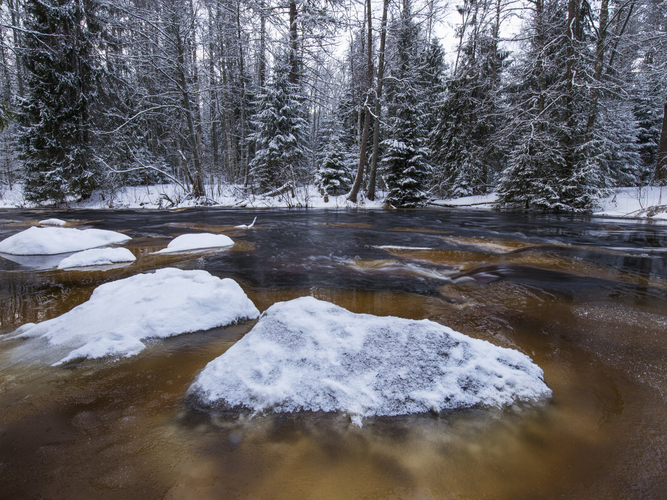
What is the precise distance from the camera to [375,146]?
55.2ft

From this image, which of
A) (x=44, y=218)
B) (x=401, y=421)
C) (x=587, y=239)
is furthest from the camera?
(x=44, y=218)

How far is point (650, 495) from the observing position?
1.40 meters

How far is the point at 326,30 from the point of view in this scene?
15.3m

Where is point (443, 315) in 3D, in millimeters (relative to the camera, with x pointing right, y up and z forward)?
(1166, -692, 3431)

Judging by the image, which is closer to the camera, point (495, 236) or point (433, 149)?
point (495, 236)

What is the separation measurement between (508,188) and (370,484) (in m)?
16.7

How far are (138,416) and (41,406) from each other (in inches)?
24.3

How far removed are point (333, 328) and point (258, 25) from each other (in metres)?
18.0

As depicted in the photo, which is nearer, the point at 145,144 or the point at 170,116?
the point at 170,116

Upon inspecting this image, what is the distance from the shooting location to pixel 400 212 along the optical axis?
50.0 ft

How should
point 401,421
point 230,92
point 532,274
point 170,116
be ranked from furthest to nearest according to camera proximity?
point 230,92 → point 170,116 → point 532,274 → point 401,421

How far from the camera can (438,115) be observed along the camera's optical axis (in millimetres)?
20817

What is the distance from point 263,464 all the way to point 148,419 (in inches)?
30.4

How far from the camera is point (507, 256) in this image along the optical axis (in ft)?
20.6

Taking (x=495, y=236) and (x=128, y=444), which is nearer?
(x=128, y=444)

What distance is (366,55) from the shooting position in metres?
16.4

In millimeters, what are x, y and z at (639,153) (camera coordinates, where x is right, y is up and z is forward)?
(20932, 6637, 22289)

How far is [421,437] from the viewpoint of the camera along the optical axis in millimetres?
1697

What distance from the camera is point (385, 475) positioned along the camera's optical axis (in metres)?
1.49

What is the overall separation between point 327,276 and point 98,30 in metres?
20.5

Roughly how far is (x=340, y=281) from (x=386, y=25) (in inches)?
592

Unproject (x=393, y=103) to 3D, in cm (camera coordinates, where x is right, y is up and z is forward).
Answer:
(333, 812, 1791)
